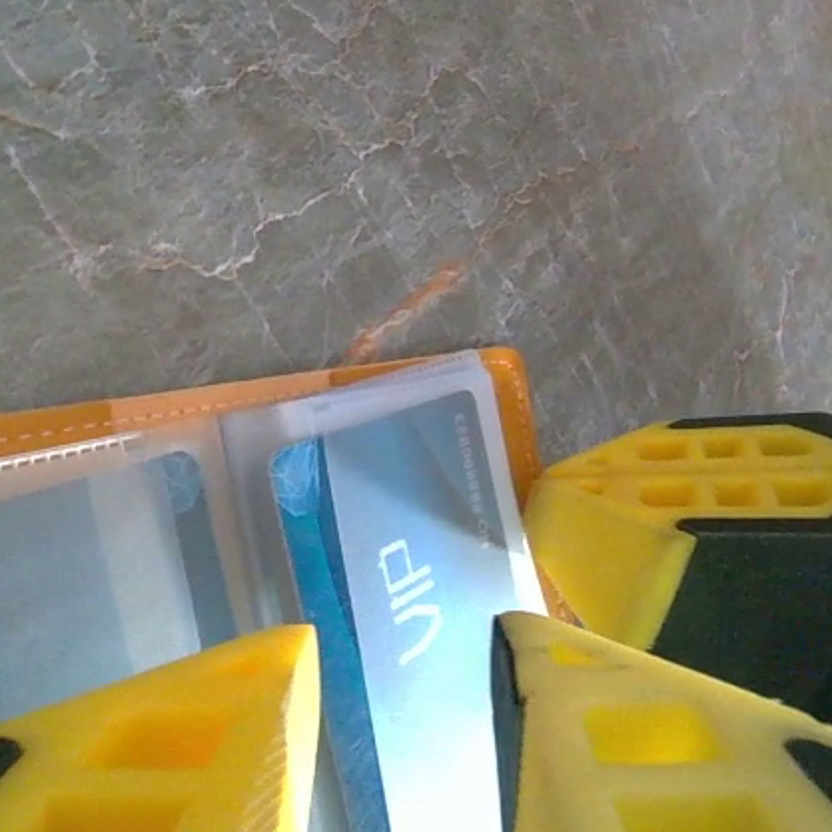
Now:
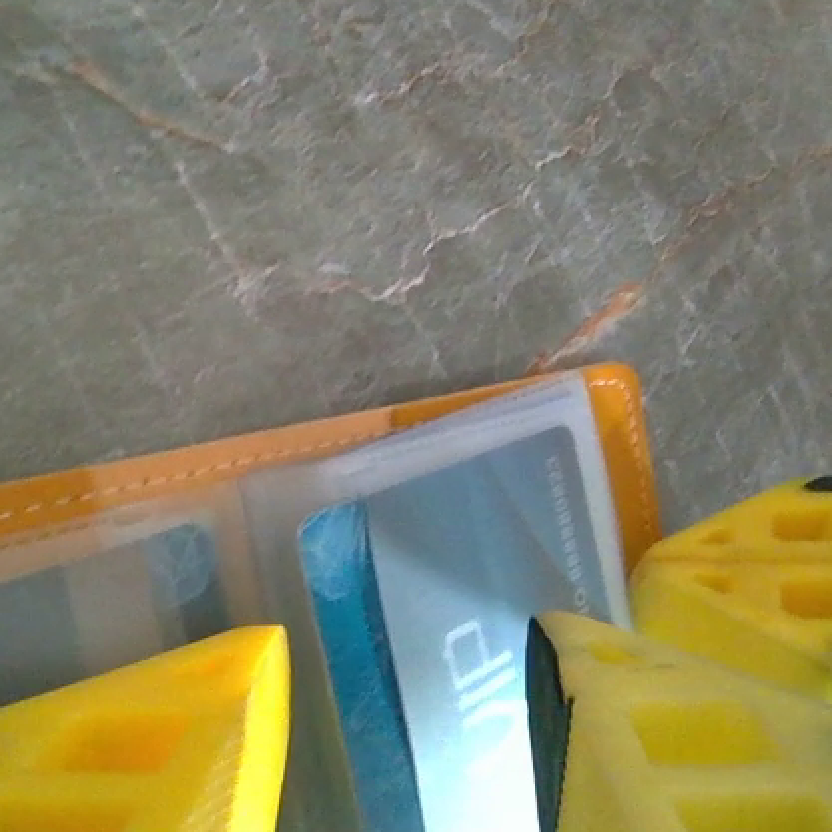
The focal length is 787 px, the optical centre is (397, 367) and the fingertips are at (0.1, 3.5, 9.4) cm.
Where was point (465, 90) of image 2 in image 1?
[291, 86]
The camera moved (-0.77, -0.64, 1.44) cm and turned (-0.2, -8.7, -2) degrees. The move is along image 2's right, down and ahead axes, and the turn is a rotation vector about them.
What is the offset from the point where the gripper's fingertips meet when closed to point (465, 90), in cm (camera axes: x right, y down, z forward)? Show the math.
Match in image 1: (291, 86)
Lens distortion: small
Without the rotation = (291, 86) rotated by (0.2, 8.7, 2) degrees = (421, 84)
Disparity in x = 421 − 465 = -44 px
Pixels from centre = 421 − 397 = 24 px
Depth = (focal length × move right − pixels from centre × move ahead) / disparity = (787 × (-0.77) − 24 × 1.44) / (-44) = (-605.99 − 34.56) / (-44) = -640.55 / (-44) = 14.6 cm
Right of the camera = (x − centre x) × depth / focal length = (465 − 397) × 14.6 / 787 = 1.3 cm
Down from the camera = (y − centre y) × depth / focal length = (90 − 367) × 14.6 / 787 = -5.1 cm
Offset = (right, down, depth) − fingertips = (1.3, -5.1, 14.6) − (0.1, 3.5, 9.4) = (1.2, -8.6, 5.2) cm
Between the fingers? no
